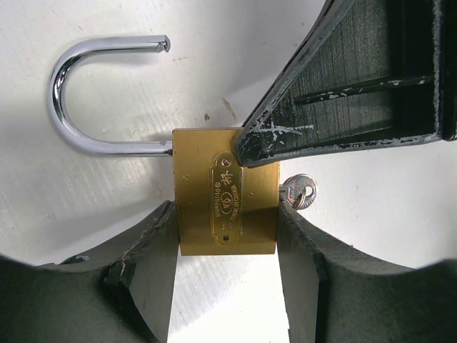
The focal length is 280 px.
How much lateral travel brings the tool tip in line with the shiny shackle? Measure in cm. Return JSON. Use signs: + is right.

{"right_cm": -7}

